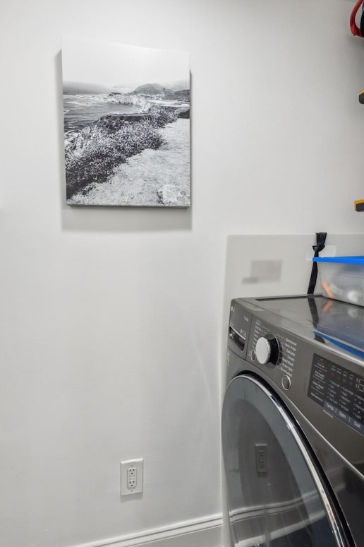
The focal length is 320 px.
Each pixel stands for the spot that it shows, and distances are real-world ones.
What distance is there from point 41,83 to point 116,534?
62.6 inches

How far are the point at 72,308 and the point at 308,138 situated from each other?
1.08m

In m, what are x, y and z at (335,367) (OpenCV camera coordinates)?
(0.27, 0.17, 0.55)

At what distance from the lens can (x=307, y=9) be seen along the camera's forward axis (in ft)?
3.97

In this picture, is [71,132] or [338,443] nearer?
[338,443]

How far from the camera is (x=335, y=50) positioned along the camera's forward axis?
1.25 meters

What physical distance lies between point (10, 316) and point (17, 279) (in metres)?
0.12

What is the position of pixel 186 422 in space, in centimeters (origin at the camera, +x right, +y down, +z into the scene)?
(2, 58, 119)

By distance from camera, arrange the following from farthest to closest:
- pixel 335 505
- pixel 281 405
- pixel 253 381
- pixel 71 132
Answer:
pixel 71 132, pixel 253 381, pixel 281 405, pixel 335 505

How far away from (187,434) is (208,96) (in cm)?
125

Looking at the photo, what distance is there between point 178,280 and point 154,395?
1.43ft

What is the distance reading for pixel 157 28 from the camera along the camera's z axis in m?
1.10

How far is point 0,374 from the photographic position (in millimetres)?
1040

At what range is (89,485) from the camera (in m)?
1.11

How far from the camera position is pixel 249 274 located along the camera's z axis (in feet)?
3.93

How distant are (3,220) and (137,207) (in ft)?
1.43

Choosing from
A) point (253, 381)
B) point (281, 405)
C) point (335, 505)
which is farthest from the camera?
point (253, 381)

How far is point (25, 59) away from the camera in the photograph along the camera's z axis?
101 cm

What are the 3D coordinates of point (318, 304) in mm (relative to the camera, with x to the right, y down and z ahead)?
(450, 103, 1041)

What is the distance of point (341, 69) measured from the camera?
1256mm

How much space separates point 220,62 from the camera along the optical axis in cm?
115

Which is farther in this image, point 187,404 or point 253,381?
point 187,404
